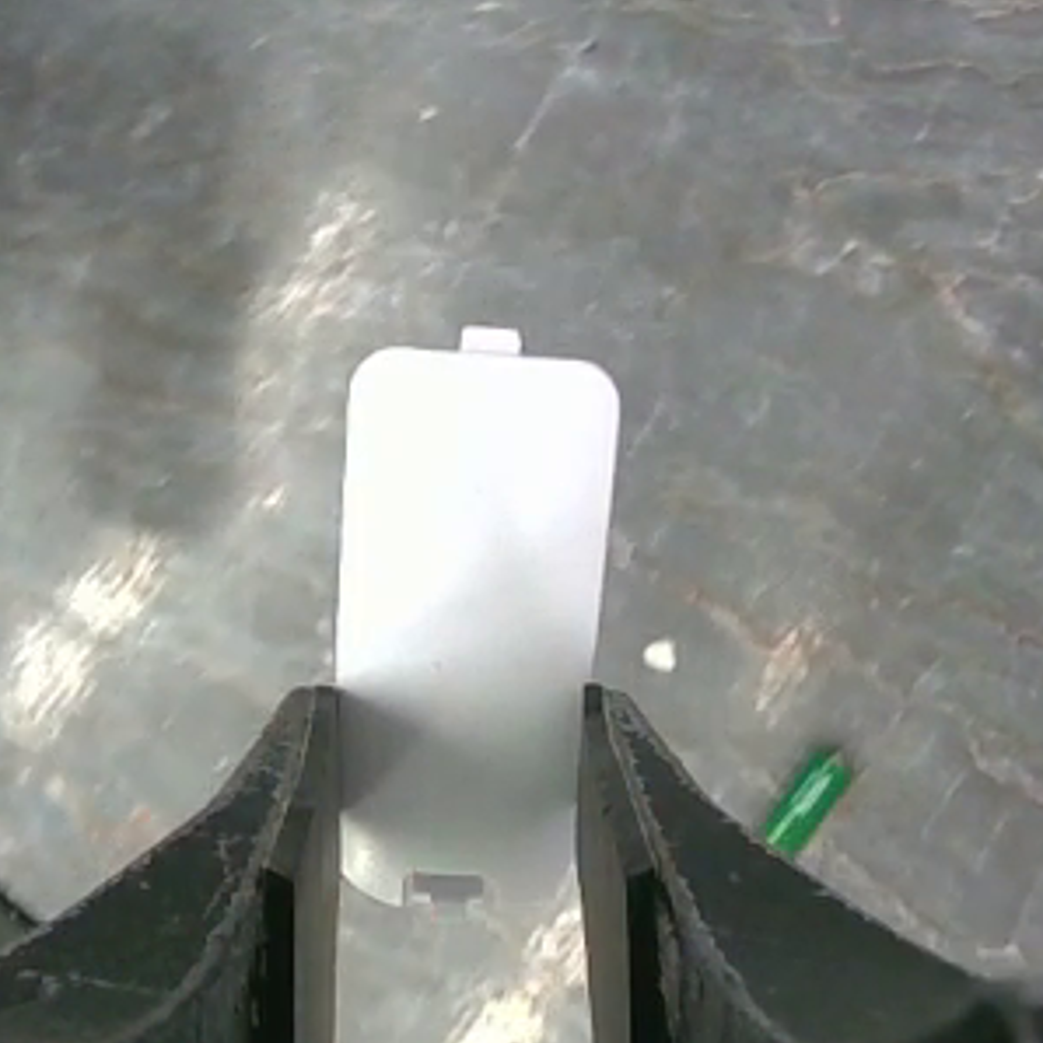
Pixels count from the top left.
the small white plastic cover @ x=481, y=446 physical width	1.1 in
object length the small white plastic cover @ x=481, y=446	2.4 in
closer to viewer the small white plastic cover @ x=481, y=446 vs the green battery	The small white plastic cover
